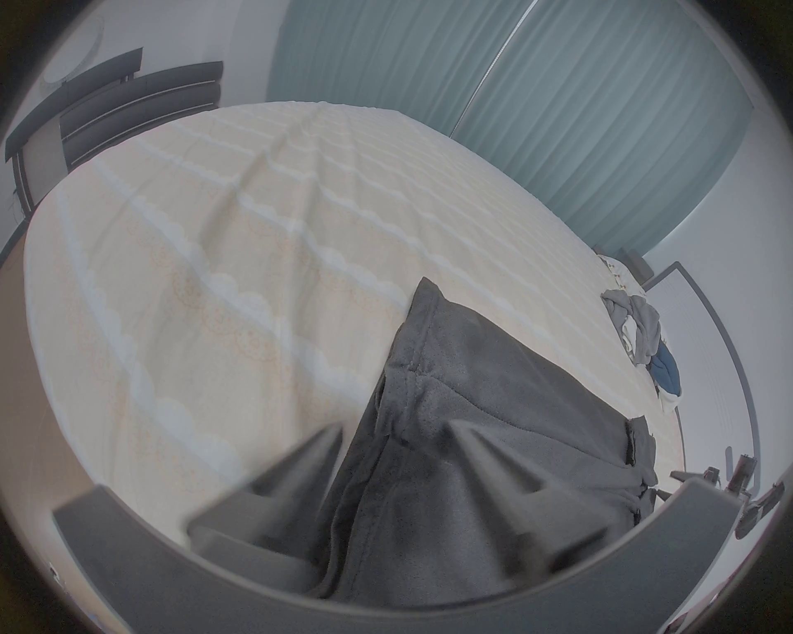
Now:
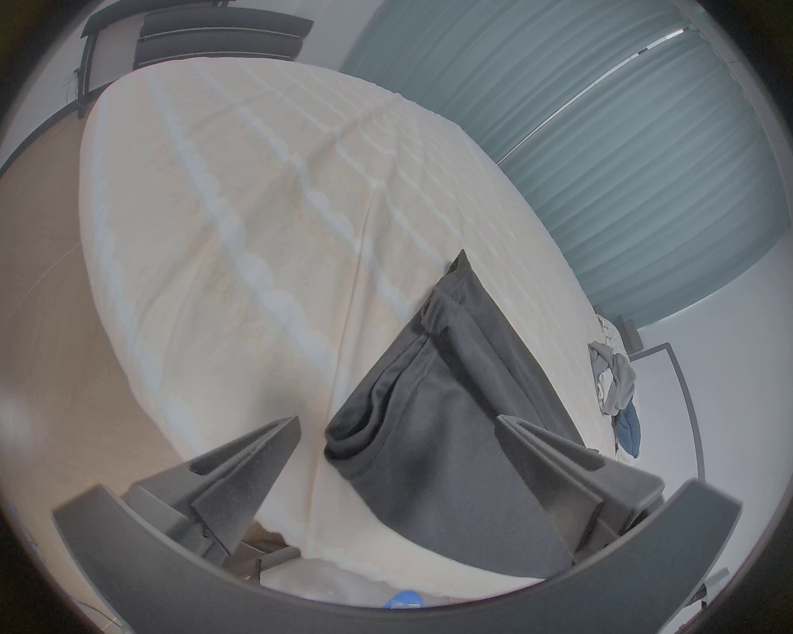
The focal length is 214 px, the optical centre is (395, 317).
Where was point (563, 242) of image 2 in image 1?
[542, 193]
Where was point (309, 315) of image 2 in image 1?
[241, 451]
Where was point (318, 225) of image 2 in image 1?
[226, 323]
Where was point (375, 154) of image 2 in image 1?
[291, 185]
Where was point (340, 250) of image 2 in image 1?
[258, 347]
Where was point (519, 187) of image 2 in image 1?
[480, 151]
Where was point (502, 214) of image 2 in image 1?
[467, 191]
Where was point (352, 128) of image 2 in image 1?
[260, 165]
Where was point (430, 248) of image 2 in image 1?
[381, 281]
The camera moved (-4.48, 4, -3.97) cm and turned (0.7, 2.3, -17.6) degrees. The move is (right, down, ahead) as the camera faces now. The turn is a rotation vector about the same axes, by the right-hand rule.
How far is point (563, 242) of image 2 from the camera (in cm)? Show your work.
In image 1: (542, 193)
Lens distortion: too large to triangulate
Depth ≈ 122.4 cm
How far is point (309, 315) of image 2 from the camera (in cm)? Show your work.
In image 1: (241, 451)
Lens distortion: too large to triangulate
Depth ≈ 11.4 cm
